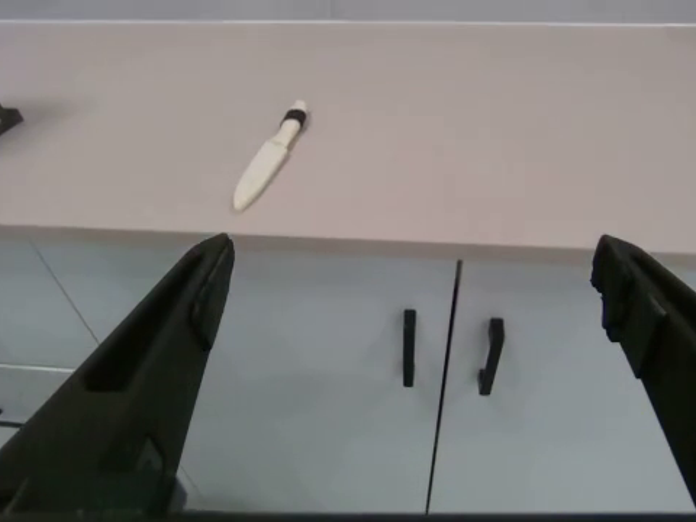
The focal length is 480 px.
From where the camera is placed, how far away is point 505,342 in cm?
44.6

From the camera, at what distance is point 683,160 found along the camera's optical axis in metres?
0.42

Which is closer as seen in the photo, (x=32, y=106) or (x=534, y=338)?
(x=534, y=338)

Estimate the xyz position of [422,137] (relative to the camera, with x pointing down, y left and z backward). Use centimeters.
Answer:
(-12.7, -7.7, -48.1)

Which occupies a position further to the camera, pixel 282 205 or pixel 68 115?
pixel 68 115

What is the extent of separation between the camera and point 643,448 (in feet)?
1.86

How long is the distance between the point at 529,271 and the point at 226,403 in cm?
42.5

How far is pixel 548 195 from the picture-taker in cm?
39.5

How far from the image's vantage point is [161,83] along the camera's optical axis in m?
0.63

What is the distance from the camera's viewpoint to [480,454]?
62.9 centimetres

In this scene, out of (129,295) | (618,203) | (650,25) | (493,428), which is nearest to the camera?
(618,203)

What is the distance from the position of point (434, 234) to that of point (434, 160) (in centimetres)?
11.0

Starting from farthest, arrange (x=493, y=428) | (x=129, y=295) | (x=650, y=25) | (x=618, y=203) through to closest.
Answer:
(x=650, y=25) > (x=493, y=428) > (x=129, y=295) > (x=618, y=203)

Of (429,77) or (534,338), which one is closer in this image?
(534,338)

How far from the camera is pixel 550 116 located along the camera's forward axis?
50.2cm

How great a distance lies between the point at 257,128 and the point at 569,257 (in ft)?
1.13

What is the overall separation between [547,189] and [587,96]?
0.22 m

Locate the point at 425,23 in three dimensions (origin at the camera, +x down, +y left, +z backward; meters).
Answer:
(-0.387, -0.127, -0.757)

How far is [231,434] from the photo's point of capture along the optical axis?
0.68 metres

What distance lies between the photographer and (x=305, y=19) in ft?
2.62

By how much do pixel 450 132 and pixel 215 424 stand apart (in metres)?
0.50

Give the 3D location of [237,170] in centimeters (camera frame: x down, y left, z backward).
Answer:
(-8.5, 10.4, -45.3)

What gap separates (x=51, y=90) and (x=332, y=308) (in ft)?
1.63
